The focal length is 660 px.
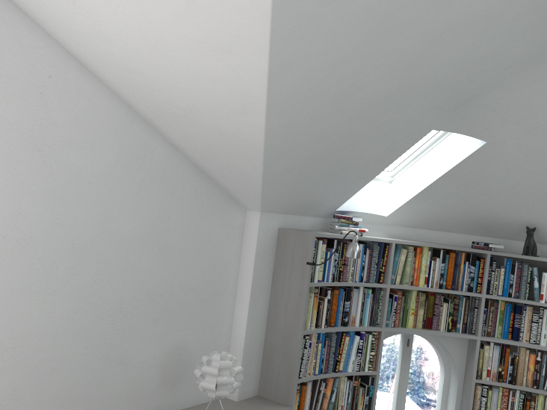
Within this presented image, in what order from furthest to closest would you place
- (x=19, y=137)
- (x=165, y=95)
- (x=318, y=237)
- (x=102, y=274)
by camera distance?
(x=318, y=237), (x=102, y=274), (x=165, y=95), (x=19, y=137)

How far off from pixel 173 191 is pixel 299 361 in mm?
1720

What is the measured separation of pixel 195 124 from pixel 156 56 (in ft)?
2.28

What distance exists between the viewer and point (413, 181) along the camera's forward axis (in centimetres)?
571

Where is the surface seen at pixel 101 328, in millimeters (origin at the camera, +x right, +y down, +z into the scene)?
(-1058, 762, 4123)

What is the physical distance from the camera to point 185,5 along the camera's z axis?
113 inches

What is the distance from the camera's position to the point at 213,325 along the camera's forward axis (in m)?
5.02

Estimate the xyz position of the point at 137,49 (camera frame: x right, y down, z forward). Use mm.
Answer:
(-700, -799, 3400)

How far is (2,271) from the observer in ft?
11.6

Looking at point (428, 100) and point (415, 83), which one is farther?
point (428, 100)

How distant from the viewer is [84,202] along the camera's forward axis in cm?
391

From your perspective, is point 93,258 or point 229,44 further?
point 93,258

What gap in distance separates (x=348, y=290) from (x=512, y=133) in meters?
1.85

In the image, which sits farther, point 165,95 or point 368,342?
point 368,342

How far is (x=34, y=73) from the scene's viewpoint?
354 centimetres

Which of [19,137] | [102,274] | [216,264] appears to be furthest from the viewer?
[216,264]

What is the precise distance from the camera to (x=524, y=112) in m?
4.74

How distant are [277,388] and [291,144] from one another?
2182 millimetres

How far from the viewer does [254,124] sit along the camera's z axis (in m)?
3.73

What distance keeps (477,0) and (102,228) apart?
248 centimetres

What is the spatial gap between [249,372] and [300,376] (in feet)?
1.32

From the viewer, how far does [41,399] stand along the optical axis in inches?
150

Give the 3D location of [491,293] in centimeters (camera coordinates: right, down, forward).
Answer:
(197, 80, 597)
